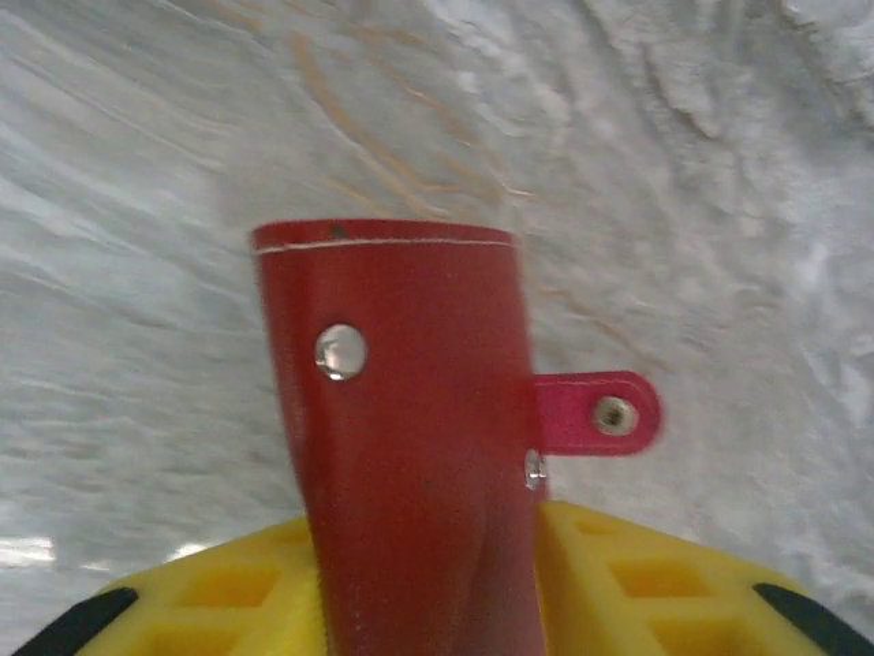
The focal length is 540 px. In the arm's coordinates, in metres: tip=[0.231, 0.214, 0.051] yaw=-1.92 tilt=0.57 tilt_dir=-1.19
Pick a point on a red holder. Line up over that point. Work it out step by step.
Red holder: pixel (411, 447)
Where the gripper would land: (444, 530)
Offset right in the picture ≈ -0.011 m
Offset up in the picture ≈ 0.021 m
Picture right, in the arm's axes = (cos(yaw), sin(yaw)) = (cos(-1.92), sin(-1.92)) = (-0.342, -0.940)
Picture up, in the arm's axes = (-sin(yaw), cos(yaw)) = (0.940, -0.342)
Move = offset right × picture right + offset up × picture up = -0.011 × (-0.342, -0.940) + 0.021 × (0.940, -0.342) = (0.024, 0.003) m
New position = tip + move = (0.231, 0.214) + (0.024, 0.003) = (0.255, 0.217) m
Distance to move = √(0.024² + 0.003²) = 0.024 m
Lined up before the move (within 0.02 m)? 0.024 ≥ 0.02, so no
